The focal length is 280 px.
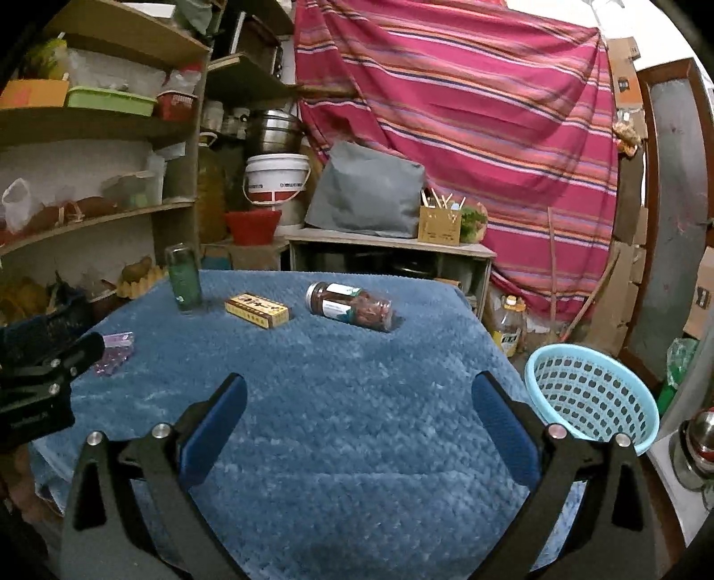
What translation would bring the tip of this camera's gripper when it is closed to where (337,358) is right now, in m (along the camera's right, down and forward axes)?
(-0.029, 0.048, 0.222)

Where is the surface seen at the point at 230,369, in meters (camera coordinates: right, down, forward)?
(-0.160, 0.096, 0.307)

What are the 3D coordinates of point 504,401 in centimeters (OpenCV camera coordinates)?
(5.1, 3.8, 8.0)

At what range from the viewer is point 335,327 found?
1.420 ft

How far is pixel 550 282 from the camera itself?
4.153 feet

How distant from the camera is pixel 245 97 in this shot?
3.541 feet

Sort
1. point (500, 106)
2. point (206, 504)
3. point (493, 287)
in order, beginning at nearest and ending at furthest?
point (206, 504)
point (500, 106)
point (493, 287)

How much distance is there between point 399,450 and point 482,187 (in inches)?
51.32

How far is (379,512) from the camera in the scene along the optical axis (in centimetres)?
15.0

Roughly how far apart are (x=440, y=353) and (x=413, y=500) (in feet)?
0.740

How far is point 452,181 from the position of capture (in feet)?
3.911

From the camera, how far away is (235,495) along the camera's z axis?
0.150m

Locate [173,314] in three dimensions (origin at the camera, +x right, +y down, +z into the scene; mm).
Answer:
(-348, 40, 432)

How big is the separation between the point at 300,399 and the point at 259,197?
3.456 feet

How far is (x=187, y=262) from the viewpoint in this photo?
0.403m

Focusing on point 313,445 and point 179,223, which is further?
point 179,223

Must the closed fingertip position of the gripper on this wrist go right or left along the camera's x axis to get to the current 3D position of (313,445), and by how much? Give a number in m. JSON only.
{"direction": "left", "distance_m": 0.040}

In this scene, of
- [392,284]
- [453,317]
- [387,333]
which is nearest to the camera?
[387,333]

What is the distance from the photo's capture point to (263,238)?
0.989 metres

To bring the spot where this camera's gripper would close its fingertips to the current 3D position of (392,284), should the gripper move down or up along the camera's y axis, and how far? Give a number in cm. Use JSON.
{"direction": "up", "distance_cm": 5.4}

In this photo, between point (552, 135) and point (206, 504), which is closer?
point (206, 504)

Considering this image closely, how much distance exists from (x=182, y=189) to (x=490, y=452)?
44.61 inches

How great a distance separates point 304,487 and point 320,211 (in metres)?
1.110

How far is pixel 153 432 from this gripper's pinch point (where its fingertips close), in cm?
9.5

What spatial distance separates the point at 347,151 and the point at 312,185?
11.27 inches

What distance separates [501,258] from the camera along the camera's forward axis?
129.8 centimetres

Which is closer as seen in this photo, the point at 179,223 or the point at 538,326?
the point at 179,223
